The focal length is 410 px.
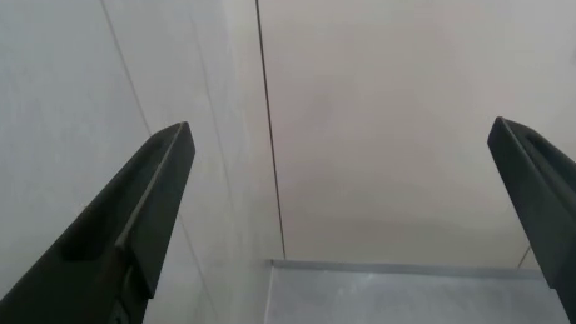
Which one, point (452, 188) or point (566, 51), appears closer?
point (566, 51)

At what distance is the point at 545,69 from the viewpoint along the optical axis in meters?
0.437

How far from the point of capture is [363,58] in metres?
0.449

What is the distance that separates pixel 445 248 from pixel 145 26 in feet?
1.945

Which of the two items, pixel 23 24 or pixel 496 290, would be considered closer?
pixel 23 24

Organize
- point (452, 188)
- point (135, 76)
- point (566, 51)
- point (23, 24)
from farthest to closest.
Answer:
1. point (452, 188)
2. point (566, 51)
3. point (135, 76)
4. point (23, 24)

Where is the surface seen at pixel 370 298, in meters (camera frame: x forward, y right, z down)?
(0.768, 0.155, 0.256)

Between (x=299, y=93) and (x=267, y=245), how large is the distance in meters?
0.323

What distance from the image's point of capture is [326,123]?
0.518 m

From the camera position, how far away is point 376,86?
0.473 metres

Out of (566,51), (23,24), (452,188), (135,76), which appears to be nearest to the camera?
(23,24)

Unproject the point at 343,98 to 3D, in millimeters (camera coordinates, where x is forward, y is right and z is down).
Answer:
(489, 68, -77)

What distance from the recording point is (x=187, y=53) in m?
0.347

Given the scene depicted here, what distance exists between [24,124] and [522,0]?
42.8cm

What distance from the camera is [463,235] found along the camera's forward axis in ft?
2.149

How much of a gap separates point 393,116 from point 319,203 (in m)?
0.191

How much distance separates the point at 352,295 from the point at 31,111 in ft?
2.248

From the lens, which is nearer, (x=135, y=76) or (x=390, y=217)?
(x=135, y=76)

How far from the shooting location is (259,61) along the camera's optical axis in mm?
467

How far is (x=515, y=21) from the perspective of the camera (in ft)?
1.322

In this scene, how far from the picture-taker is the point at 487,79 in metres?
0.452

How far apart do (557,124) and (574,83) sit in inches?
2.39

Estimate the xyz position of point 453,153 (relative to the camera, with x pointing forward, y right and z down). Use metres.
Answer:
(0.533, 0.222, -0.012)
